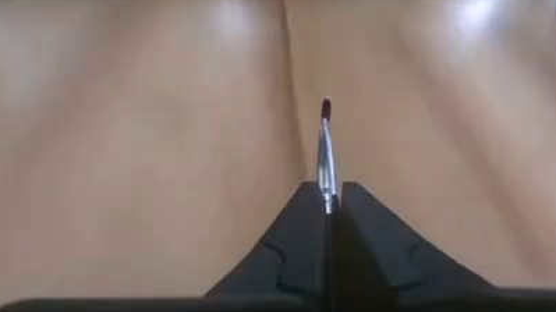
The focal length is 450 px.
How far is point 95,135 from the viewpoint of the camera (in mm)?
193

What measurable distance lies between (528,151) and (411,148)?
4.6 centimetres

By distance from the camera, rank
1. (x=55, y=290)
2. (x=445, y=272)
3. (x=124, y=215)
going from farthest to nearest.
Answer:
(x=124, y=215) > (x=55, y=290) > (x=445, y=272)

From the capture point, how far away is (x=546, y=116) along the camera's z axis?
0.640 ft

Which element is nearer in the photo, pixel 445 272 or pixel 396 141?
pixel 445 272

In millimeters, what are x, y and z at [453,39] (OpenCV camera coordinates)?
(99, -66, 249)

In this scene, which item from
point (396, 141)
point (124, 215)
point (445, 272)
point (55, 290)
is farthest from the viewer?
point (396, 141)

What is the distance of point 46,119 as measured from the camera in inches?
7.96

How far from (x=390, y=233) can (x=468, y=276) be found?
16 millimetres

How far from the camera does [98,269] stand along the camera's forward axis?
143 mm

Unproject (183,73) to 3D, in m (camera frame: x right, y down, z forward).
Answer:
(-0.048, -0.042, 0.229)

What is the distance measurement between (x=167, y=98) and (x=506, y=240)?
0.498 ft

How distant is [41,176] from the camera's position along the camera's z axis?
17.5 cm

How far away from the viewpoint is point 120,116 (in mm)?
203

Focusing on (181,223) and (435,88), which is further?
(435,88)

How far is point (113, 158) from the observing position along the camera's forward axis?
182 millimetres

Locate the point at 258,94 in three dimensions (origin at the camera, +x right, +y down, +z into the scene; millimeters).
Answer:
(-9, -30, 213)

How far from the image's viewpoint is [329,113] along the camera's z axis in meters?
0.200

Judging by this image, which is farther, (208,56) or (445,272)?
(208,56)

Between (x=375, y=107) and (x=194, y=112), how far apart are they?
8.2 cm

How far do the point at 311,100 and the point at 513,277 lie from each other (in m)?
0.110

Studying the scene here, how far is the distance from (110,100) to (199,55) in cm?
5.5

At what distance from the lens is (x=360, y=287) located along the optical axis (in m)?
0.078
